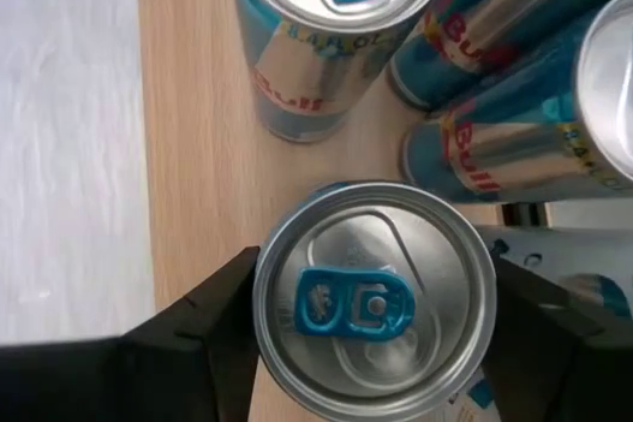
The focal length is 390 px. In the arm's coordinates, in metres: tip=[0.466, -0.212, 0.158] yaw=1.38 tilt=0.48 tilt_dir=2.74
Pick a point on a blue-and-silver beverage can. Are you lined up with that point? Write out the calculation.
Blue-and-silver beverage can: at (322, 35)
Where the gripper would land: (363, 271)
Error right in the image ~ -0.014 m
Error up in the image ~ 0.055 m
Image right, in the arm's axes = (cos(yaw), sin(yaw)) = (cos(1.38), sin(1.38)) = (0.190, 0.982)
Image up, in the arm's axes = (-sin(yaw), cos(yaw)) = (-0.982, 0.190)
Move = error right * image right + error up * image up = -0.014 * (0.190, 0.982) + 0.055 * (-0.982, 0.190) = (-0.057, -0.003) m
New position = tip + move = (0.466, -0.212) + (-0.057, -0.003) = (0.409, -0.215) m
Length of the move = sqrt((-0.057)**2 + (-0.003)**2) = 0.057 m
Lined up (within 0.02 m)? 0.057 >= 0.02, so no
